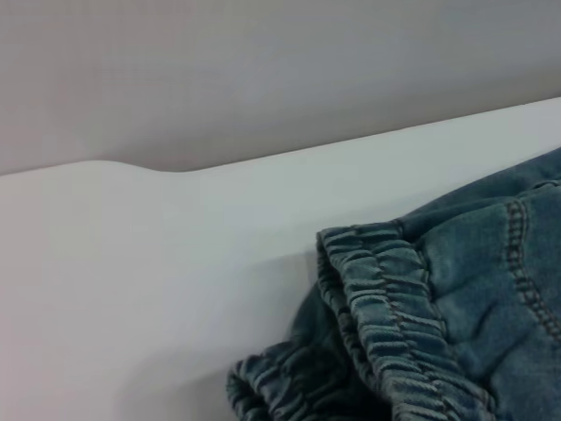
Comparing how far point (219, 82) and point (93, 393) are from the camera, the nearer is point (93, 393).
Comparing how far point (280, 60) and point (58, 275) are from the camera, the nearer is point (58, 275).
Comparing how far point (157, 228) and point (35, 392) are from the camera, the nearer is point (35, 392).
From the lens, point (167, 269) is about 29.4 centimetres away.
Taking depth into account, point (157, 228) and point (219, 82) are 9.1 centimetres apart.
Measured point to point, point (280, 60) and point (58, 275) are 16.8 centimetres apart.
